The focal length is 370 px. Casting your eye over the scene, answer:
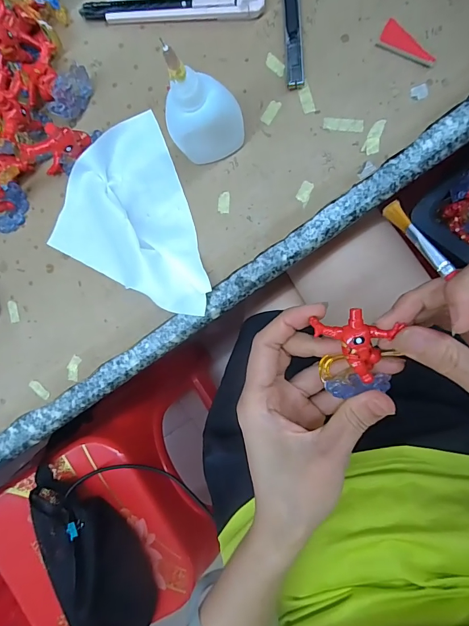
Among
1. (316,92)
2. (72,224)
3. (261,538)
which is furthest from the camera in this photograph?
(72,224)

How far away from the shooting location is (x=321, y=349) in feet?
0.75

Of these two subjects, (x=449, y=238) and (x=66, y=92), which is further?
(x=449, y=238)

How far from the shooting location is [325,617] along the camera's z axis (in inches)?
11.27

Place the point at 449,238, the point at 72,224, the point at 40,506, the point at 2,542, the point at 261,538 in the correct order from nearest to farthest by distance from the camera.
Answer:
the point at 261,538, the point at 72,224, the point at 449,238, the point at 40,506, the point at 2,542

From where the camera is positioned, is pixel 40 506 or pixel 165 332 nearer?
pixel 165 332

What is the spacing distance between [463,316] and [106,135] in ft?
0.82

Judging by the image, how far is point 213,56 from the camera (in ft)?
0.85

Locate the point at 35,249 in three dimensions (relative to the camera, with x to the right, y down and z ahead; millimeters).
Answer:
(-154, -49, 286)

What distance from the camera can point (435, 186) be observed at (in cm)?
39.1

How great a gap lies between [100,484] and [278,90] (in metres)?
0.56

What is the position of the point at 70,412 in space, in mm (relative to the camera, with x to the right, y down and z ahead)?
(-132, 80, 299)

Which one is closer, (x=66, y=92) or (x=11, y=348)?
(x=66, y=92)

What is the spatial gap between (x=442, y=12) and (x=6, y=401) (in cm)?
41.6

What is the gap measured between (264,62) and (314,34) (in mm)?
36

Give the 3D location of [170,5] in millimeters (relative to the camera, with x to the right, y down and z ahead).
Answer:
(-45, -214, 257)

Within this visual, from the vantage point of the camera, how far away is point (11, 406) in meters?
0.30

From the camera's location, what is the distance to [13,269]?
0.29 meters

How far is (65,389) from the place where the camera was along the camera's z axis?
0.29 metres

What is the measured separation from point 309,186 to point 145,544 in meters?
0.56

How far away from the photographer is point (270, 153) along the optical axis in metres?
0.26

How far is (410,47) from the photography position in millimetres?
236

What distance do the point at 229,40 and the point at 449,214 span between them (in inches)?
12.57
